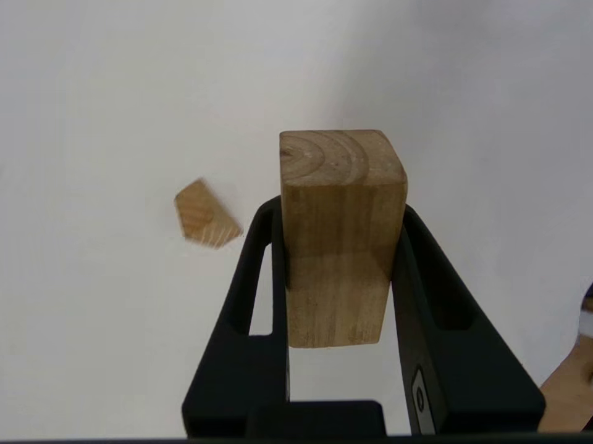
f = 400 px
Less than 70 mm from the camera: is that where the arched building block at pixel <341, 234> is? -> No
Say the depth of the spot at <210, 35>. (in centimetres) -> About 23.1 cm
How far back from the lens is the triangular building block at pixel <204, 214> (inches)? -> About 10.3 in
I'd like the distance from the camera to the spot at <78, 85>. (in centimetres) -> About 25.1 cm
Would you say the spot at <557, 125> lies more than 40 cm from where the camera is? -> No
